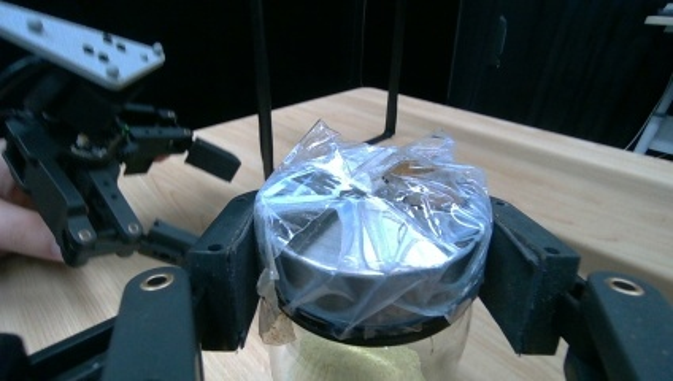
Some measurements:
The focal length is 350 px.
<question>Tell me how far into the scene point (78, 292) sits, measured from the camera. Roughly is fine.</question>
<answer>0.22 metres</answer>
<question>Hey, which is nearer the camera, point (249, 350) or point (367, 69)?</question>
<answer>point (249, 350)</answer>
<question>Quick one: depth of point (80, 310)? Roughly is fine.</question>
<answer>0.21 metres</answer>
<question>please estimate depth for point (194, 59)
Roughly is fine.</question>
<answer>1.07 metres</answer>
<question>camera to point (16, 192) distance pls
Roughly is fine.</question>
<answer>0.20 metres</answer>
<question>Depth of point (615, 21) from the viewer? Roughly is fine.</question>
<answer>1.55 metres</answer>
